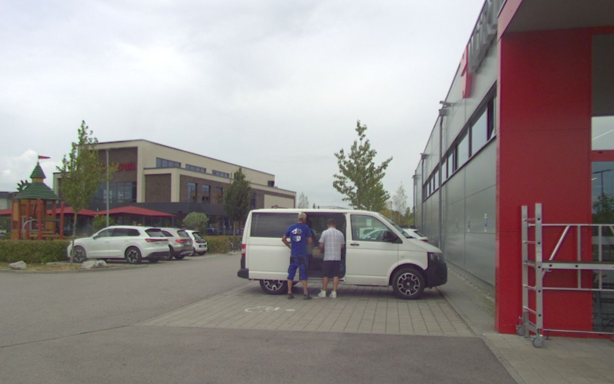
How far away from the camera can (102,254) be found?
2042 centimetres

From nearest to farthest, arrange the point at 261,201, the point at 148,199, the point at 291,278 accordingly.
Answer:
the point at 291,278, the point at 148,199, the point at 261,201

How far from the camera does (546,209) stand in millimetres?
6414

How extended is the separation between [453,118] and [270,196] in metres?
43.0

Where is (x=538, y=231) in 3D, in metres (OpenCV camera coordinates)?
(3.06, 0.52, 6.42)

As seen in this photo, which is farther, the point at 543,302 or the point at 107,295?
the point at 107,295

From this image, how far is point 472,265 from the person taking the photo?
12.9m

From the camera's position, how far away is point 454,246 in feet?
55.6

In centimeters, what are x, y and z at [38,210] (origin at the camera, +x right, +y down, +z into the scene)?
(-1589, 105, 2658)

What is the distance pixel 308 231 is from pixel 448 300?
331cm

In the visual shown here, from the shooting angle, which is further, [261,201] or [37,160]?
[261,201]

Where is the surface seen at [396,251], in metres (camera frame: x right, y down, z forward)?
(1.92, 1.25, 10.19)

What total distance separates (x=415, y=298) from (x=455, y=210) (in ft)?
23.1

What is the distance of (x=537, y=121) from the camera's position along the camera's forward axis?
6498mm

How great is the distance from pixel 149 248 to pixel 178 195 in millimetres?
20926

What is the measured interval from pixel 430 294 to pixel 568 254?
4.84 meters

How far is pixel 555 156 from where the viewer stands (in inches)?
254

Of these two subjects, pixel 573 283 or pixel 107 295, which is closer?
pixel 573 283

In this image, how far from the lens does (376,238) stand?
1036cm

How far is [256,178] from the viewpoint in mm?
63585

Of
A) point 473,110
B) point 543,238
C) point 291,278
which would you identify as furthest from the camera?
point 473,110

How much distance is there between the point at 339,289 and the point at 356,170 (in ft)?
28.3

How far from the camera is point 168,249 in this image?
21.2 meters
